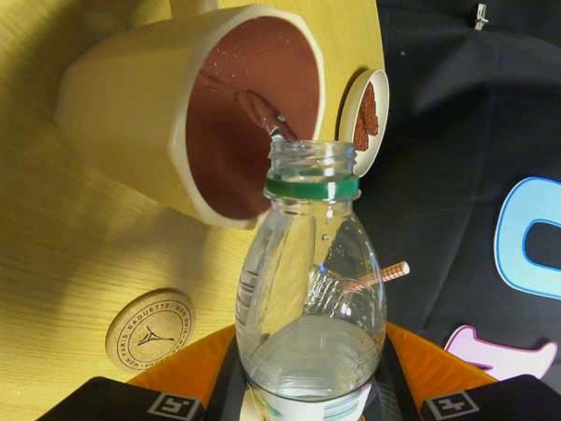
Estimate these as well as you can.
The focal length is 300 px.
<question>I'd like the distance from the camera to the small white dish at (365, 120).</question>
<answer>I'd estimate 19.7 in.</answer>
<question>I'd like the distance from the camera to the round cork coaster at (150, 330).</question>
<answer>I'd estimate 8.7 in.</answer>
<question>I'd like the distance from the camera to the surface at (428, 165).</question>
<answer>I'd estimate 23.9 in.</answer>
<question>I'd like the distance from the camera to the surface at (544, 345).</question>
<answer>I'd estimate 15.0 in.</answer>
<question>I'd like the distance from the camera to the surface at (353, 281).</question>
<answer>I'd estimate 3.8 in.</answer>
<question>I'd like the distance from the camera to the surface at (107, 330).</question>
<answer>I'd estimate 7.2 in.</answer>
